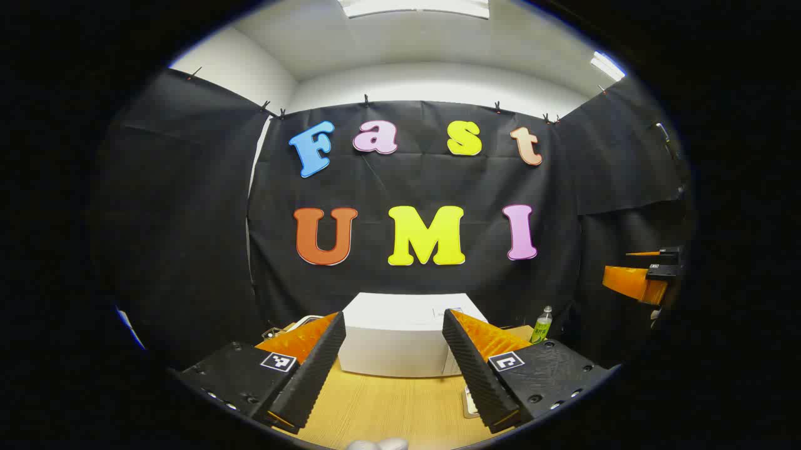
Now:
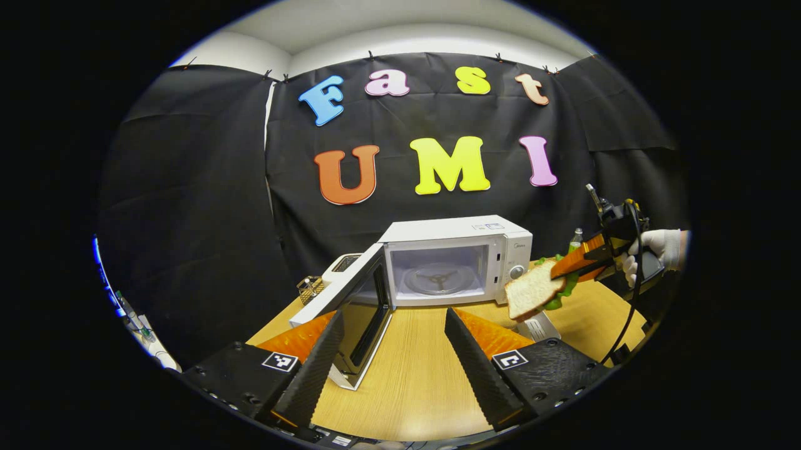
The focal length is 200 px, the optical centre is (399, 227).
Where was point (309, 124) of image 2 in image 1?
[295, 173]
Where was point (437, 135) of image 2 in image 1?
[418, 203]
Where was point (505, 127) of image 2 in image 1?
[490, 194]
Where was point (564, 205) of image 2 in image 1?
[541, 278]
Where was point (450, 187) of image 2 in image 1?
[423, 260]
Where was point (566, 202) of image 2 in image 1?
[545, 274]
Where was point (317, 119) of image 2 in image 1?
[303, 169]
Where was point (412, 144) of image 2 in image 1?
[390, 211]
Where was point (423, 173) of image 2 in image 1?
[397, 243]
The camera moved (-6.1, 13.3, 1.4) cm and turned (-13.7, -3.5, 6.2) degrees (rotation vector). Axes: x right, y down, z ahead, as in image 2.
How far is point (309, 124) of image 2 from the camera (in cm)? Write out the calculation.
In image 1: (295, 173)
Lens distortion: too large to triangulate
Estimated depth ≈ 77.8 cm
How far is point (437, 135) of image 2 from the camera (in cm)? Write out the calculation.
In image 1: (418, 203)
Lens distortion: too large to triangulate
Estimated depth ≈ 79.4 cm
